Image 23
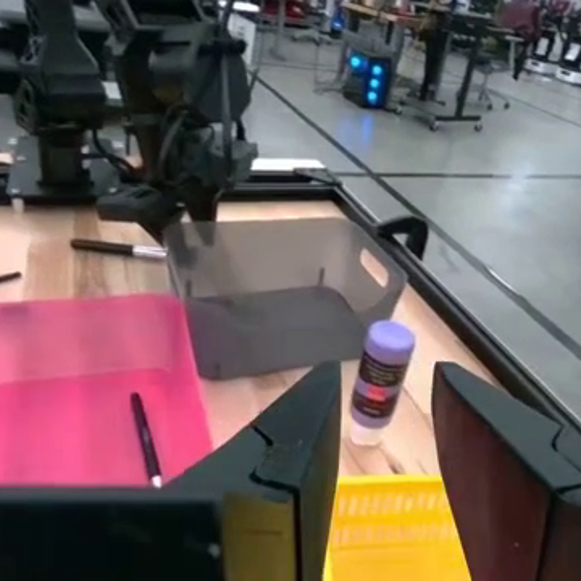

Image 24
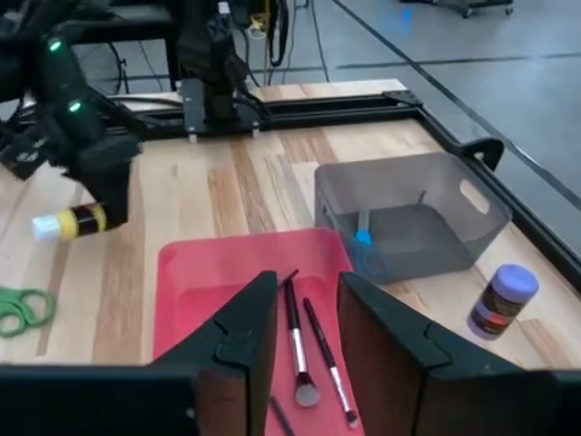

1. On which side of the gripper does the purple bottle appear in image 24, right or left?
Right.
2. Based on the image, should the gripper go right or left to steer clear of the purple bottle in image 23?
Left.
